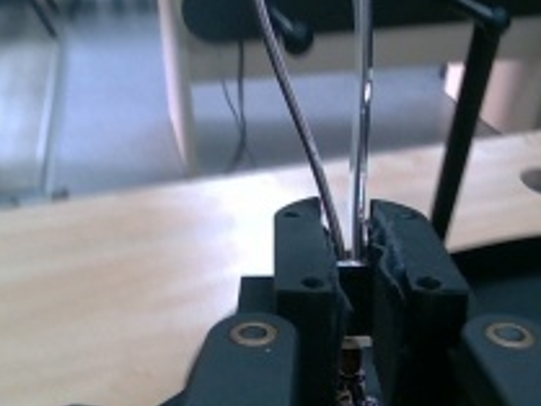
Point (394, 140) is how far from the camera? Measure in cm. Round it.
~201 cm
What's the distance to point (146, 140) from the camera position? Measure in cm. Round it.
~200 cm
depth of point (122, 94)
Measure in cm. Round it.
~236 cm
